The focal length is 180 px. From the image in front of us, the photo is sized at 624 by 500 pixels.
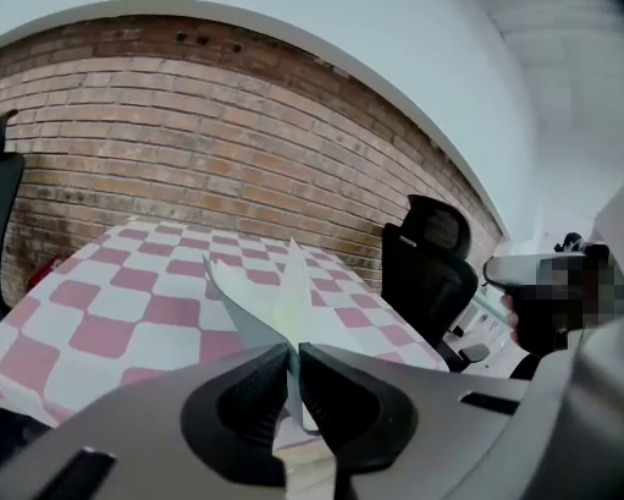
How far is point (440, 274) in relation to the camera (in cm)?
53.8

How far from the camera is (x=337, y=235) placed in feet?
2.668

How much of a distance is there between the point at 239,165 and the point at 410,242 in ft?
2.106

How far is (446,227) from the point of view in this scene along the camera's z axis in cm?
55.9

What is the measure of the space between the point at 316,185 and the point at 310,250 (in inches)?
10.00

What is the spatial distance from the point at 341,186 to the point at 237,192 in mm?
401

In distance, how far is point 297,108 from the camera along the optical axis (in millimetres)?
540

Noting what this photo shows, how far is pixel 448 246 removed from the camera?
0.545 m

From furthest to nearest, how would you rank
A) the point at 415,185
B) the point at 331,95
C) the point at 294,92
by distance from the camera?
the point at 415,185 → the point at 331,95 → the point at 294,92

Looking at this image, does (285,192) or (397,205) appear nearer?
(285,192)

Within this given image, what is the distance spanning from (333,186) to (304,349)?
2.281 ft

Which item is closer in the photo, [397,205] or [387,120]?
[387,120]

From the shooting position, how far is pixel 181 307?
24.4cm

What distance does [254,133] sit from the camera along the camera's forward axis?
52.6 centimetres

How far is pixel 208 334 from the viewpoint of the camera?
223mm

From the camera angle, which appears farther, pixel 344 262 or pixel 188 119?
pixel 344 262

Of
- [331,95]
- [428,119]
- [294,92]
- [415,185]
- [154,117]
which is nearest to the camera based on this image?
[154,117]

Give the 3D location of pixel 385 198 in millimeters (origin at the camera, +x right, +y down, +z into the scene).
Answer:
(346, -240, 836)

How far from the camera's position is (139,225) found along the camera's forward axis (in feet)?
1.357

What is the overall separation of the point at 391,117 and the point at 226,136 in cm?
67.1

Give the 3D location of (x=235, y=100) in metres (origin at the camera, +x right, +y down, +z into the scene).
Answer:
(-0.229, -0.474, 0.459)

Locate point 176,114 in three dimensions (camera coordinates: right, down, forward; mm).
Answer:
(-403, -425, 403)

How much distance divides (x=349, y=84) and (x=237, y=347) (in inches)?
34.10
